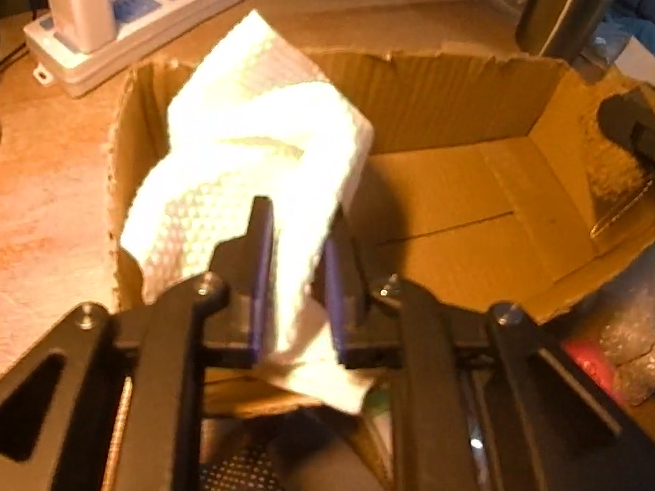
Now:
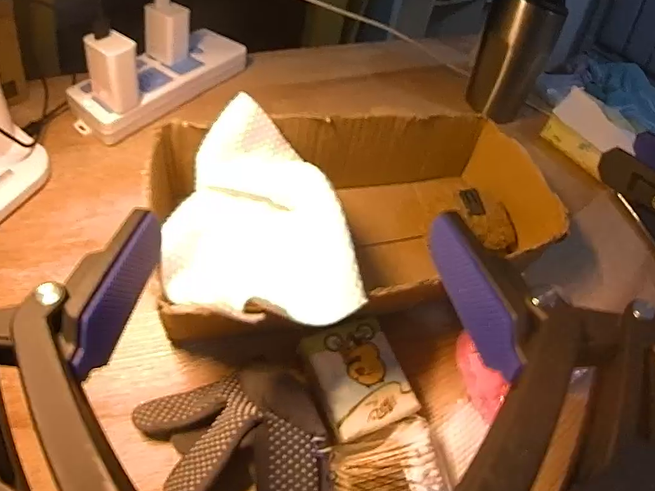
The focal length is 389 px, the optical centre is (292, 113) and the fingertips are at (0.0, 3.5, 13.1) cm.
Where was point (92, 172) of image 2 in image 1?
[53, 135]
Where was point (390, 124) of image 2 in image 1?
[465, 66]
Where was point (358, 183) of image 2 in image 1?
[414, 145]
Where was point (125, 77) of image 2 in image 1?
[93, 2]
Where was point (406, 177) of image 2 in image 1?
[472, 137]
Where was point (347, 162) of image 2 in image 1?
[405, 115]
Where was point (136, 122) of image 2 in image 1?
[111, 64]
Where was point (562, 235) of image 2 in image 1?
out of view
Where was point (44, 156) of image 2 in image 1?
out of view
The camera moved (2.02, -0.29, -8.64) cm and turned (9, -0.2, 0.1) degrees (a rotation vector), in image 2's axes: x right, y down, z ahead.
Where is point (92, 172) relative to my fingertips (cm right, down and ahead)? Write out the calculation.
Match in image 1: (53, 135)
Lens distortion: too large to triangulate
Depth by eye ≈ 27.7 cm
Right of the camera ≈ -15.9 cm
Down from the camera ≈ 4.7 cm
Offset = (right, down, depth) - fingertips = (-15.9, 4.7, 27.7) - (0.0, 3.5, 13.1) = (-15.9, 1.2, 14.6) cm
Between the fingers? no
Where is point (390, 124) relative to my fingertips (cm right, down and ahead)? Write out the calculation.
Match in image 1: (465, 66)
Lens distortion: too large to triangulate
Depth by eye ≈ 27.7 cm
Right of the camera ≈ 7.2 cm
Down from the camera ≈ 0.8 cm
Offset = (right, down, depth) - fingertips = (7.2, 0.8, 27.7) - (0.0, 3.5, 13.1) = (7.2, -2.7, 14.6) cm
Between the fingers? no
